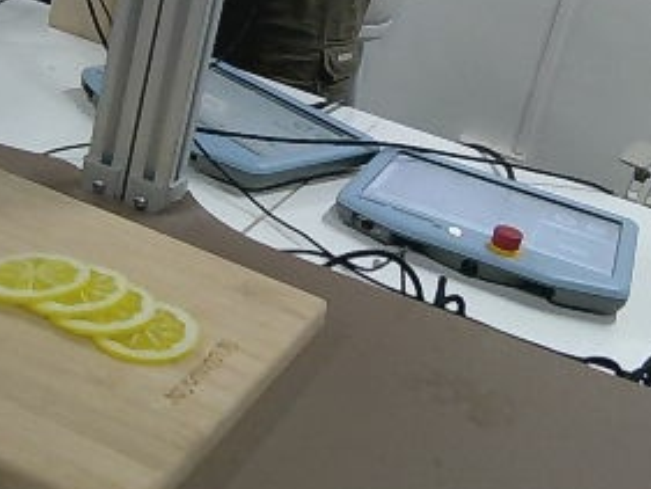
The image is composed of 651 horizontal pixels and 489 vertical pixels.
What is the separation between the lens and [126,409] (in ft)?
1.689

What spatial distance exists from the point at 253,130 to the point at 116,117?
0.453 m

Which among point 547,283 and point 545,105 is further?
point 545,105

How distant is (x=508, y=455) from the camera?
0.589 m

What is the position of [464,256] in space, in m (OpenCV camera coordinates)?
(0.131, 0.011, 1.014)

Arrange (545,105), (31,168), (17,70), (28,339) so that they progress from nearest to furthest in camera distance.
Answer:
(28,339)
(31,168)
(17,70)
(545,105)

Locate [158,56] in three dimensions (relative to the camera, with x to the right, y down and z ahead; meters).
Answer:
(-0.109, -0.122, 0.695)

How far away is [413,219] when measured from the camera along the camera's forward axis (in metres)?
1.045

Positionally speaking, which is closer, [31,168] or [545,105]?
[31,168]

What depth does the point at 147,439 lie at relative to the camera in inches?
19.67

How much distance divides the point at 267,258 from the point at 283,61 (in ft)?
3.494

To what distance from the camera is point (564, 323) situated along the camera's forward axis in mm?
983

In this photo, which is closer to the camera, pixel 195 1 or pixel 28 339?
pixel 28 339

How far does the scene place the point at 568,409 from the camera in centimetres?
64.6

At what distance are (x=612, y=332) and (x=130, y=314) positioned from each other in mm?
559

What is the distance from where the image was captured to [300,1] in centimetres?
169.8

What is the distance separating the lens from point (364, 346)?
25.67 inches

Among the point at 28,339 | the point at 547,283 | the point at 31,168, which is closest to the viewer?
the point at 28,339

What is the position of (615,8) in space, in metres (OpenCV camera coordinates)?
(0.682, -0.555, 2.454)

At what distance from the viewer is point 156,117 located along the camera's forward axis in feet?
2.327

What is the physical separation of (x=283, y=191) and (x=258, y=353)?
1.771 feet

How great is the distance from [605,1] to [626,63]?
158mm

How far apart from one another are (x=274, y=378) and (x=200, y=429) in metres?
0.089
